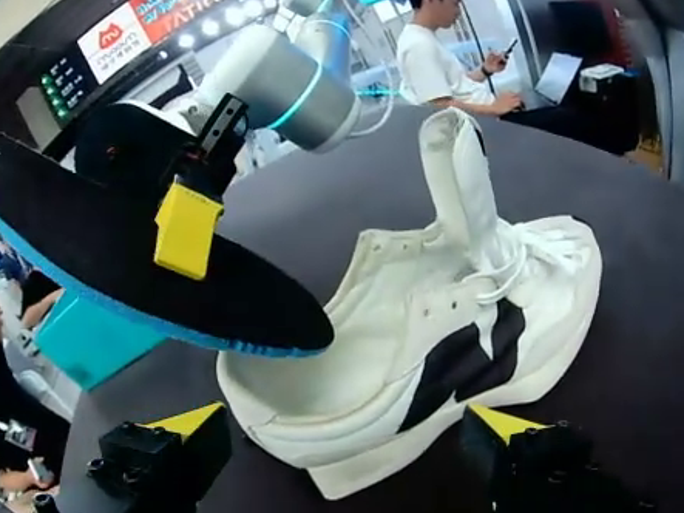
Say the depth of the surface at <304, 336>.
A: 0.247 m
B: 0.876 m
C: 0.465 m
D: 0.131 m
D
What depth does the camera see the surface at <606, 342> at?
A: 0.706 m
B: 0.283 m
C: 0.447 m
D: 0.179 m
D
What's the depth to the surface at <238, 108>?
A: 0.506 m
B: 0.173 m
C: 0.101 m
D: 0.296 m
B
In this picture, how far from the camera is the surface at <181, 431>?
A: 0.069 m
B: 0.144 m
A
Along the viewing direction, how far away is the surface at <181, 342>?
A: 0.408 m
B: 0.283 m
A
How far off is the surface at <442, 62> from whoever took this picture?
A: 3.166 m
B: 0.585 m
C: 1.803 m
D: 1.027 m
D
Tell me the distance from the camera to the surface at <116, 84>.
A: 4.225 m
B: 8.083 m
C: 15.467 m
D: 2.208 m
A
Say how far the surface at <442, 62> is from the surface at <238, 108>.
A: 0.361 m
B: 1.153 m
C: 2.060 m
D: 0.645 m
B
